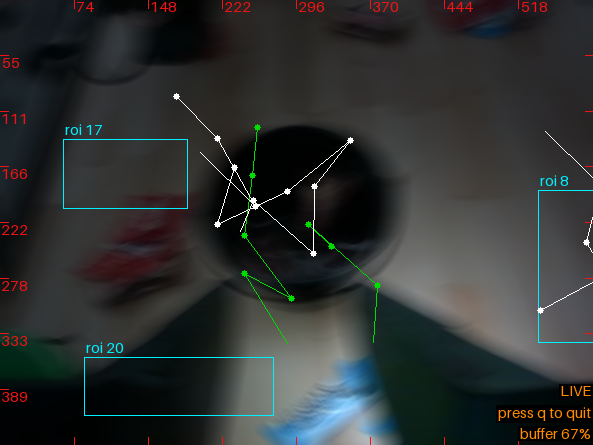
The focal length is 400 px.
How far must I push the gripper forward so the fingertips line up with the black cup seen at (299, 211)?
~0.294 meters.
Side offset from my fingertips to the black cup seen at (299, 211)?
0.031 meters right.
